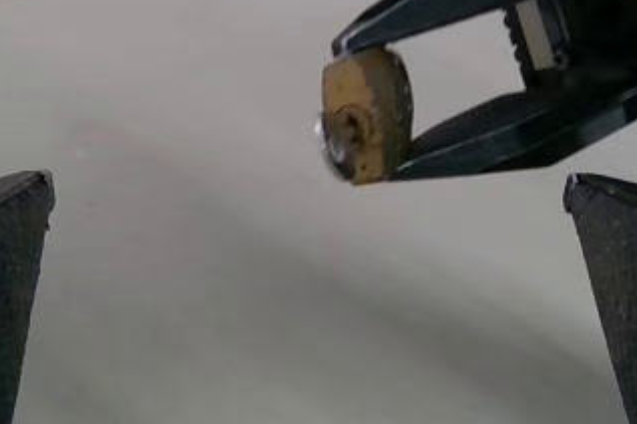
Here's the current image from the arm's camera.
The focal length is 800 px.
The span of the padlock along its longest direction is 2.9 centimeters.
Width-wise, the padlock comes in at 1.9 centimeters.
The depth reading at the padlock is 16.6 centimeters.
